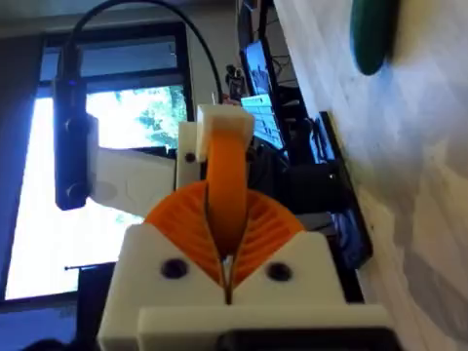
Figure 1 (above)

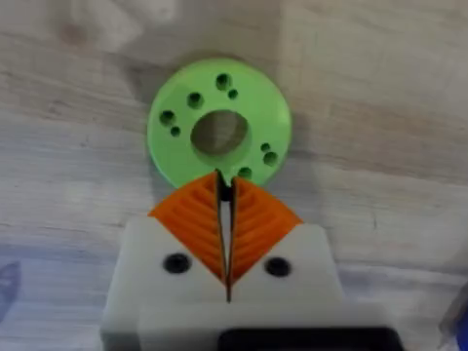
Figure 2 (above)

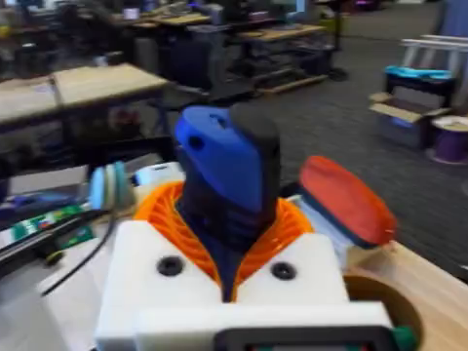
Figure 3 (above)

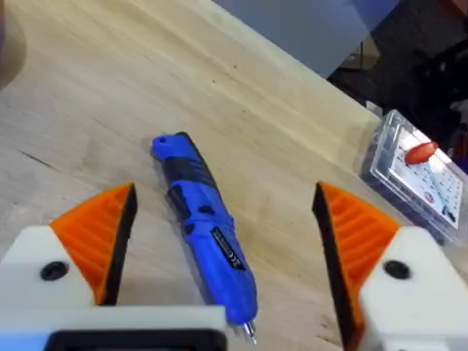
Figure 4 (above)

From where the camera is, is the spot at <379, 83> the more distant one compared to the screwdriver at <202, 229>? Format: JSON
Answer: {"value": true}
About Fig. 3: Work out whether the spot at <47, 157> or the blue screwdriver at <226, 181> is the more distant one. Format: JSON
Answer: {"value": "spot at <47, 157>"}
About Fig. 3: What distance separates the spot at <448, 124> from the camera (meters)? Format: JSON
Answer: {"value_m": 2.91}
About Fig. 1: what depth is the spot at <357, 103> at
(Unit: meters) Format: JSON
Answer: {"value_m": 0.39}
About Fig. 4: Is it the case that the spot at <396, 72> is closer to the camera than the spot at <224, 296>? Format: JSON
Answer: {"value": false}
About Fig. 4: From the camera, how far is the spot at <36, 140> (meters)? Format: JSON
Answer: {"value_m": 0.34}
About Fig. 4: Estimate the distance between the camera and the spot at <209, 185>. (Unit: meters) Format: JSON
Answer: {"value_m": 0.36}
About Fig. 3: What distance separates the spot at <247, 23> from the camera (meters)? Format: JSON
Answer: {"value_m": 4.01}
